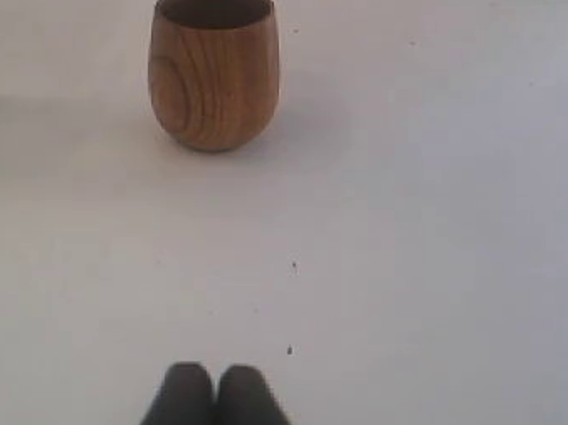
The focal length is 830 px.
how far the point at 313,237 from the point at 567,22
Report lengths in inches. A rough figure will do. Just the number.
14

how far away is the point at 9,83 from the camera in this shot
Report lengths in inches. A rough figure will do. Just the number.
22

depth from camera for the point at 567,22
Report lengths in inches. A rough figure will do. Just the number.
27

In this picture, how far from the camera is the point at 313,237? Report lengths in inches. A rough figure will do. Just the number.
17

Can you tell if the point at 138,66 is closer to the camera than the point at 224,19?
Nope

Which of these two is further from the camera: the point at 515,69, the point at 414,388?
point at 515,69

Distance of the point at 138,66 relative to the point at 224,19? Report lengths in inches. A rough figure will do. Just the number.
4

